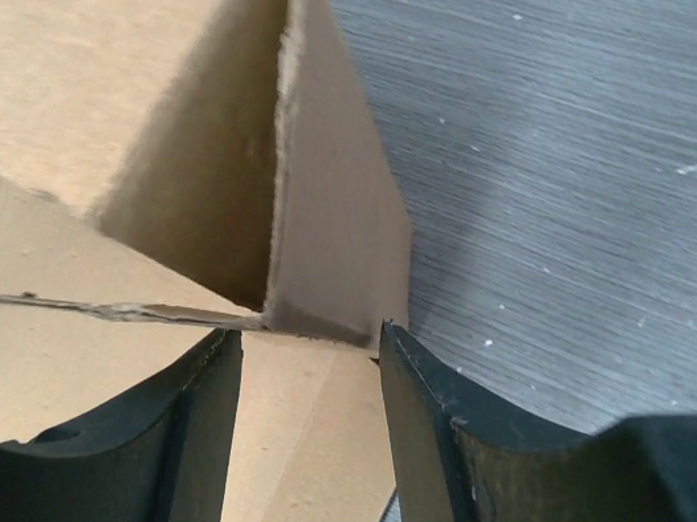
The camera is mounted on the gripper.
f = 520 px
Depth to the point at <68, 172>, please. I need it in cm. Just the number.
7.8

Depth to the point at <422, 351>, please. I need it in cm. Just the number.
11.9

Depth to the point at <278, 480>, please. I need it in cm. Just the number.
26.4

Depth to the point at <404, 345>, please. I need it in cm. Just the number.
12.2

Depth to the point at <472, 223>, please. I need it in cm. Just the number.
24.8

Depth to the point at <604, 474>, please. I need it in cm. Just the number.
4.0

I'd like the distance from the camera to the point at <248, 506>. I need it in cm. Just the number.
26.7

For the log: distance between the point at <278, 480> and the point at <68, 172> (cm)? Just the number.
22.5

